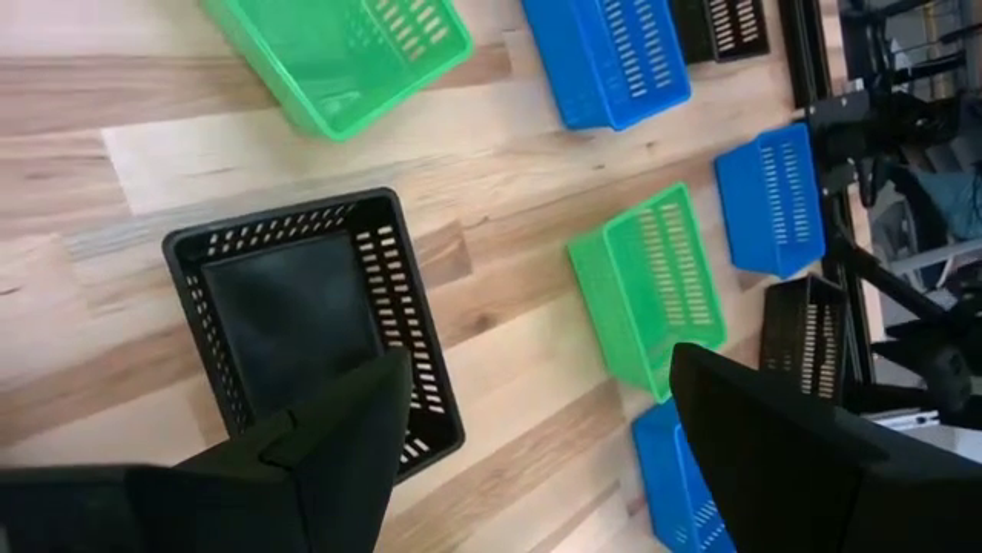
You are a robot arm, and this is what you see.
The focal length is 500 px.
Right or left: which direction should I push the black basket at (298, 281) to widen its gap from the photo's centre line?
Answer: left
If this image were projected onto a see-through screen, is the green basket at (639, 258) on the left or right for viewers behind the screen?
Answer: left
If the image is split into two equal columns numbered 0 and 1 from the right, which holds the green basket at (639, 258), column 1 or column 0?
Answer: column 0
